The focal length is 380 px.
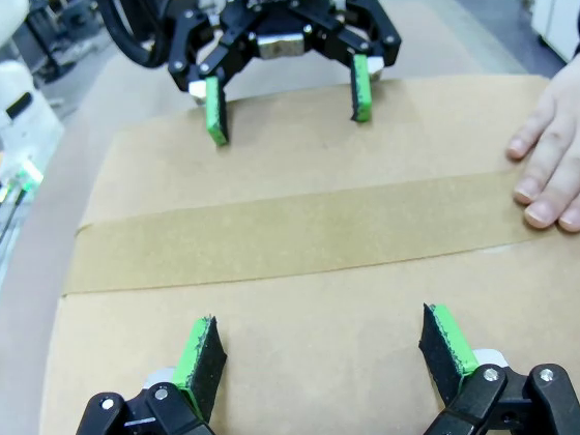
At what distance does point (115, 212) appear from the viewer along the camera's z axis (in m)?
0.210

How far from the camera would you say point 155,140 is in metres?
0.245

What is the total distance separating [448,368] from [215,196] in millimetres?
148

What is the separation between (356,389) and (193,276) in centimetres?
9.0

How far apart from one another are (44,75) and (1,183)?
279.9 centimetres

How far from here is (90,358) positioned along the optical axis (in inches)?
5.89

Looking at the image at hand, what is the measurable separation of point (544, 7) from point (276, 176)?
265.2cm

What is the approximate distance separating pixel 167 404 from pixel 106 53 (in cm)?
323.7

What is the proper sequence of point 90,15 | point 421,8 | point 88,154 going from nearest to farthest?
point 88,154 → point 421,8 → point 90,15

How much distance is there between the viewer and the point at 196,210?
7.98 inches

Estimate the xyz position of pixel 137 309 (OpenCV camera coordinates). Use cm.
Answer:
(-7.1, 4.2, 16.3)

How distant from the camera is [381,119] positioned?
22.6 cm

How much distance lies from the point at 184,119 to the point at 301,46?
95 mm

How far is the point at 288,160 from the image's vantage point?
8.45 inches

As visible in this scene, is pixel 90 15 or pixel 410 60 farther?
pixel 90 15

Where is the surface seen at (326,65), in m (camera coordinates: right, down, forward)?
(0.048, -0.205, 0.483)

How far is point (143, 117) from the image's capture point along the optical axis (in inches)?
18.44

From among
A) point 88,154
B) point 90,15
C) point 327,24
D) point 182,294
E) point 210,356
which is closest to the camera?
point 210,356

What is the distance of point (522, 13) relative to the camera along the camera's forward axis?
222.2cm

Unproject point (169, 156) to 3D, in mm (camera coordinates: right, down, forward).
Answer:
(-77, -39, 231)

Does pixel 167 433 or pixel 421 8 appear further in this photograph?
pixel 421 8

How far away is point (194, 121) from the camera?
0.822 feet

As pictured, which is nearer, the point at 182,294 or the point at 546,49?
the point at 182,294
